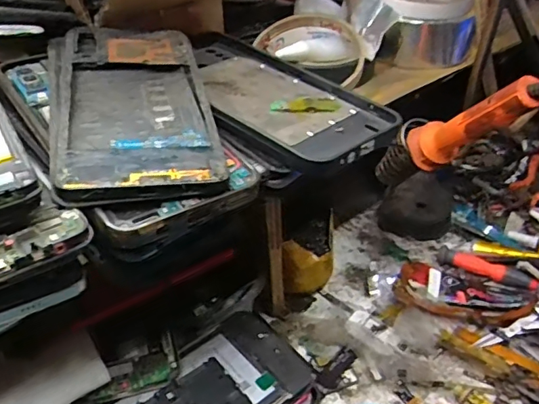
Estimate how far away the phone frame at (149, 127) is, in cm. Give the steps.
Endpoints: (49, 147), (223, 148)
Actual size ~ 8.9 cm
Size in pixels = sqrt((223 - 49)**2 + (148 - 147)**2) = 174 px
Focal length ~ 530 px
Depth = focal length * actual size / size in pixels = 530 * 8.9 / 174 = 27.1 cm
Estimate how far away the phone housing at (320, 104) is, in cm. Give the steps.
Endpoints: (192, 43), (395, 136)
Actual size ~ 13.7 cm
Size in pixels = sqrt((395 - 192)**2 + (136 - 43)**2) = 223 px
Depth = focal length * actual size / size in pixels = 530 * 13.7 / 223 = 32.6 cm
